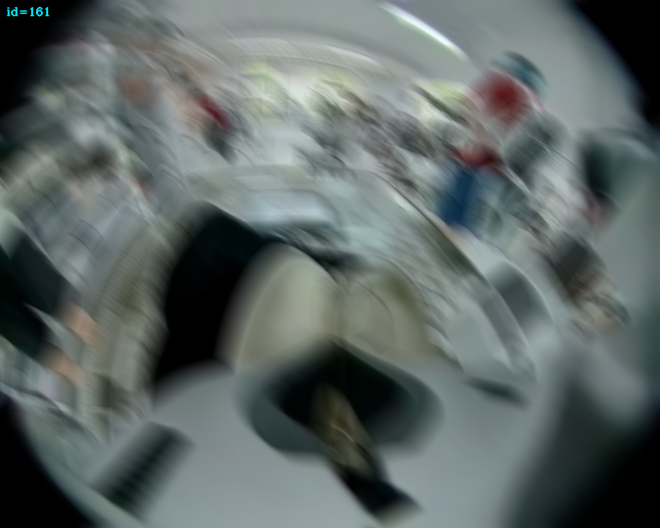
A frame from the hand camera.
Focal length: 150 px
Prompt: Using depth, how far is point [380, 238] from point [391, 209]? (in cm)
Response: 13.2

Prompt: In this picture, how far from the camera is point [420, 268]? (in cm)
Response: 23.7

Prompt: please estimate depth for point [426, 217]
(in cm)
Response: 35.0

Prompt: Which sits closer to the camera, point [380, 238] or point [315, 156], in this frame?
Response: point [380, 238]

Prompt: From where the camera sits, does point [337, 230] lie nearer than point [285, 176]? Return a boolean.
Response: true

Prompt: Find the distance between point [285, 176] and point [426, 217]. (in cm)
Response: 37.8

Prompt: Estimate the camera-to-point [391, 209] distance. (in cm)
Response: 35.0

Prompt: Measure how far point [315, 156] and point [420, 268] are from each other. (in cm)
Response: 146.8

